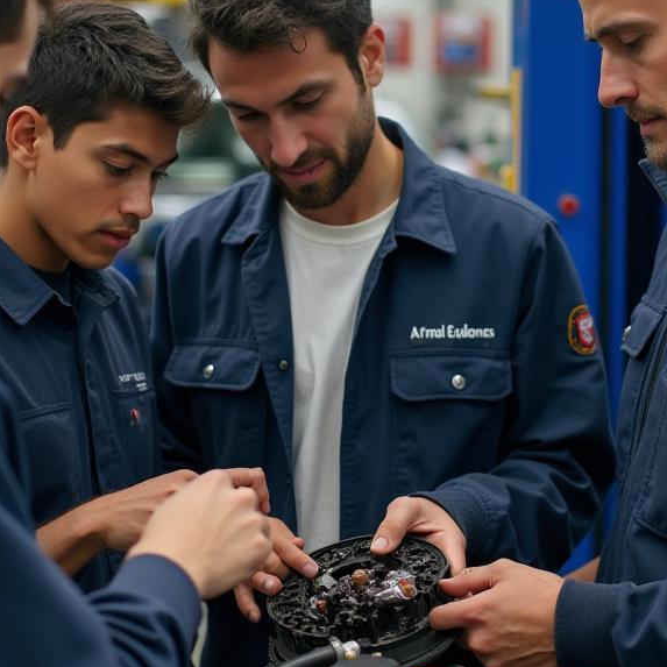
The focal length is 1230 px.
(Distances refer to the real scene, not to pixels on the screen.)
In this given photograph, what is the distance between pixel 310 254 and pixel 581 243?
745 mm

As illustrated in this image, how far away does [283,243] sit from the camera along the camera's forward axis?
1.88m

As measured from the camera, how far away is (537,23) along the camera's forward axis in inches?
92.8

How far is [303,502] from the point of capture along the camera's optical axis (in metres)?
1.81

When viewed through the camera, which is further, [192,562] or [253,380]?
[253,380]

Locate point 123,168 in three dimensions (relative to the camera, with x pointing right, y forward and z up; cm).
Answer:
(-27, 159, 21)

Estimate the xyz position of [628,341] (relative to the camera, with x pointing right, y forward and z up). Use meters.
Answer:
(0.40, 1.66, -0.01)

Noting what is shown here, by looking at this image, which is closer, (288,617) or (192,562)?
(192,562)

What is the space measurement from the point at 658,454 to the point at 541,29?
1188 mm

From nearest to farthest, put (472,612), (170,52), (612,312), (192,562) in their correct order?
(192,562) < (472,612) < (170,52) < (612,312)

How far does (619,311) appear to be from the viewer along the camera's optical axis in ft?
7.80

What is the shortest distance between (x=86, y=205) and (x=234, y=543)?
65 cm

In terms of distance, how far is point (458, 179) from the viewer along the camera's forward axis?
1.88 meters

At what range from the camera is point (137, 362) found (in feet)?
5.79

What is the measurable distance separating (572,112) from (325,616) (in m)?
1.34

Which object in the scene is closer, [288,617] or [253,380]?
[288,617]

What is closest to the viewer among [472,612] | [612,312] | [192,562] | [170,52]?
[192,562]

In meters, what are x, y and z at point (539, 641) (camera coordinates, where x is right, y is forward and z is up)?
(0.23, 1.35, -0.34)

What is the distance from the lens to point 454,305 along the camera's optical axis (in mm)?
1797

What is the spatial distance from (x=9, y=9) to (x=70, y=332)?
75 cm

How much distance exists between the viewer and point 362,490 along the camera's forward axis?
177cm

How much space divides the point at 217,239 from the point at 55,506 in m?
0.55

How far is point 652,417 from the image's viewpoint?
147cm
